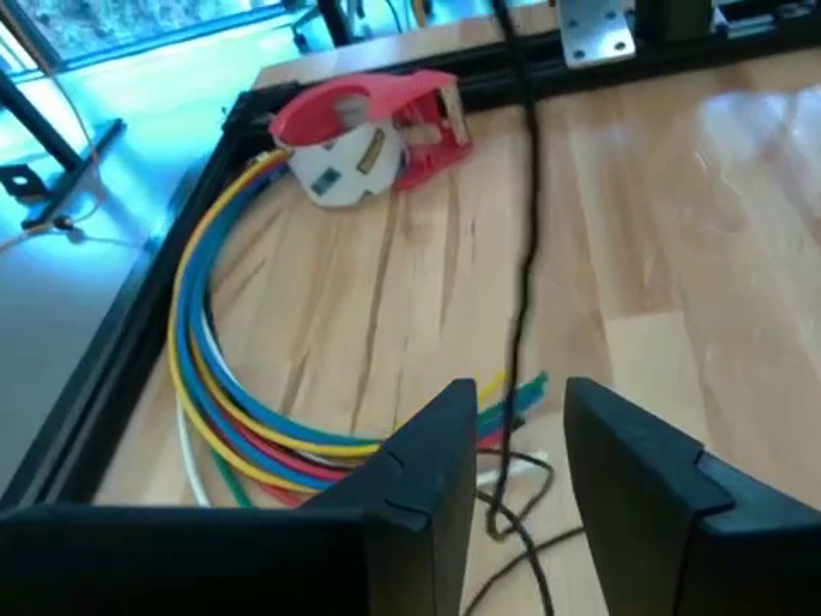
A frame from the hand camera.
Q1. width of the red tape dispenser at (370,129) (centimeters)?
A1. ~8.6 centimeters

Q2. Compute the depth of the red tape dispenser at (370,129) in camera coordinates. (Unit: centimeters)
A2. ~37.1 centimeters

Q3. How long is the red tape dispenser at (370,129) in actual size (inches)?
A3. ~4.8 inches

